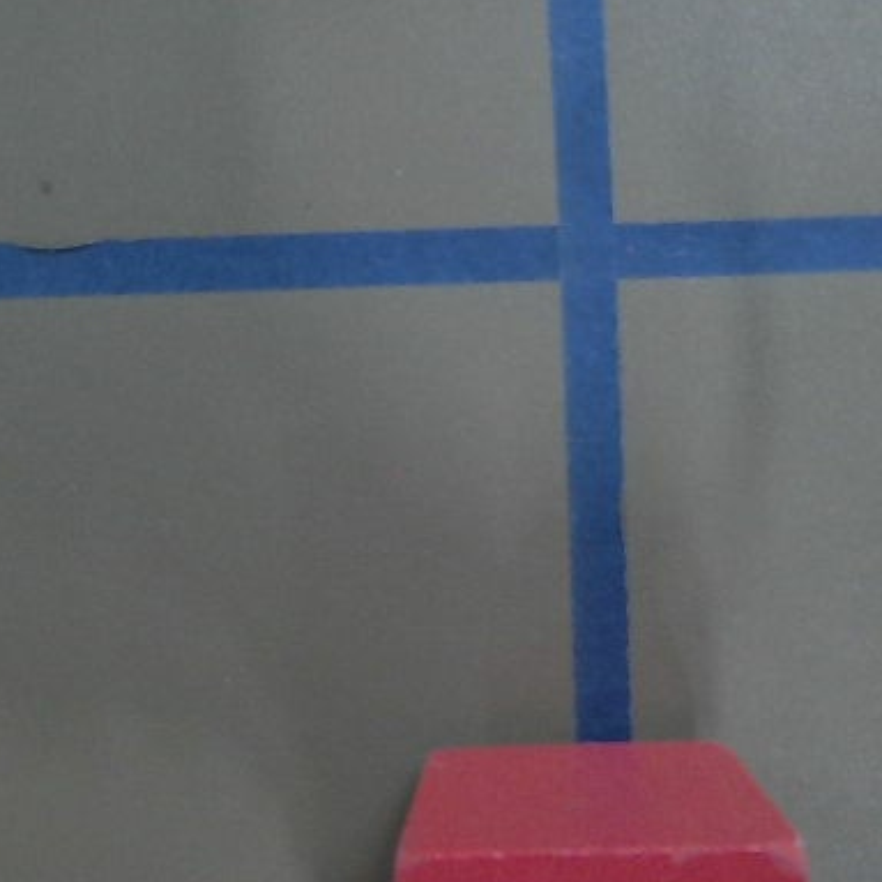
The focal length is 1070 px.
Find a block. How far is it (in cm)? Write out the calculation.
Pixel: (657, 830)
Edge pixels: (404, 831), (793, 831)
Span in the image = 793 - 404 = 389 px
True span ≈ 5.0 cm
Distance from the camera = focal length · true span / span in the image = 1070 · 5.0 / 389 = 13.8 cm
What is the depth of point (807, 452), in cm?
19.0
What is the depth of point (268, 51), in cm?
19.5
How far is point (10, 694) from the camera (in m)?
0.188
